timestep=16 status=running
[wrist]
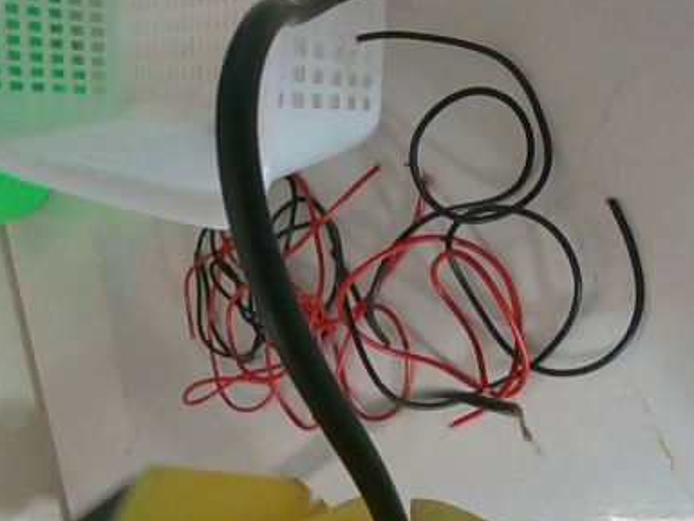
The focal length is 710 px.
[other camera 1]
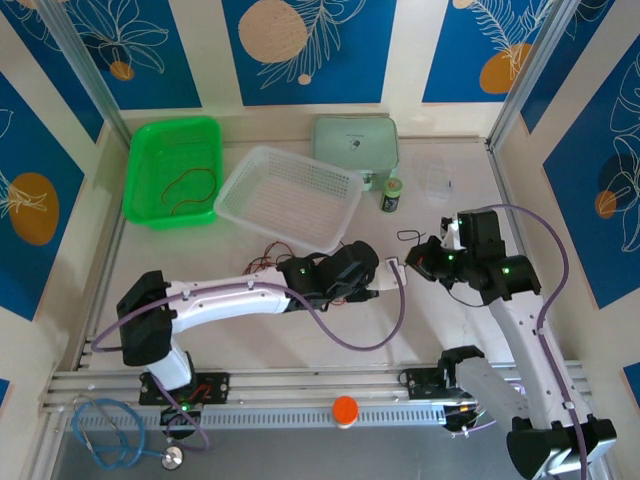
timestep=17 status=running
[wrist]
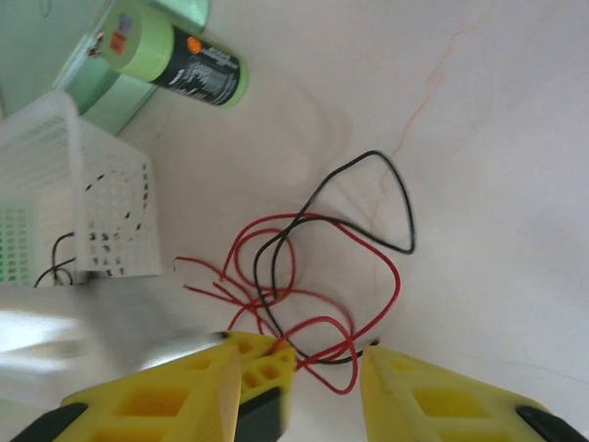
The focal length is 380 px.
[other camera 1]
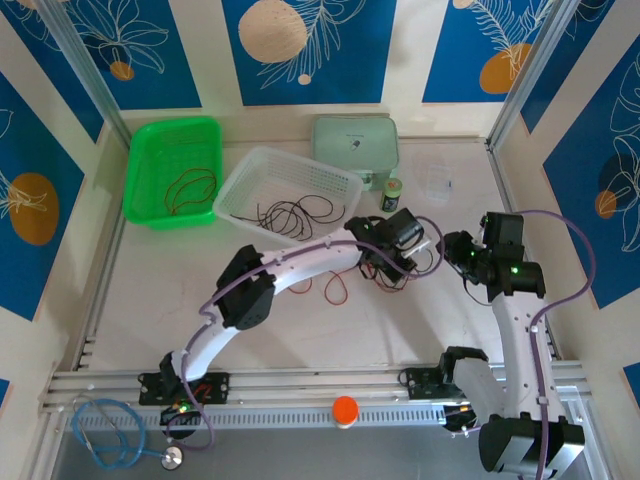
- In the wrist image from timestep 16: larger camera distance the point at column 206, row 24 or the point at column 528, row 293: point at column 206, row 24
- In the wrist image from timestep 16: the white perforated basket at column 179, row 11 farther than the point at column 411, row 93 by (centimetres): 13
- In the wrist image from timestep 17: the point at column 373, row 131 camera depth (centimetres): 27
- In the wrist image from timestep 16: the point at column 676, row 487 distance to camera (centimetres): 27
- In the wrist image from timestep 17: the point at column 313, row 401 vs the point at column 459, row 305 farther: point at column 313, row 401
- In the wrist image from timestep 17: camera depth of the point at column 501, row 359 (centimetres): 23
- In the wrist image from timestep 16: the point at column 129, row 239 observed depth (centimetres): 58
